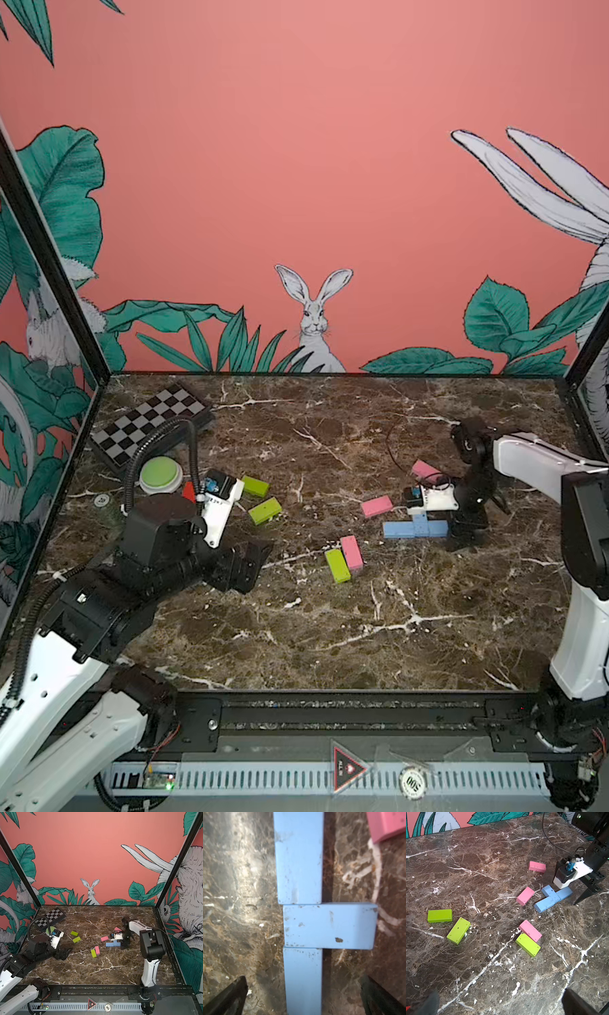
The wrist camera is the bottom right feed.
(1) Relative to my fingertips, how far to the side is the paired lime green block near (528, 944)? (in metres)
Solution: right by 0.073 m
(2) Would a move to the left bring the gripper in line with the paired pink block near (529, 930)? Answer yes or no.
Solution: no
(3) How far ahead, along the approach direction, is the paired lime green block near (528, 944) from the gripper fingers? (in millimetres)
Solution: roughly 209 mm
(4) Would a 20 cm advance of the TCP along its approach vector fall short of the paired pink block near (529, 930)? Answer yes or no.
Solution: yes
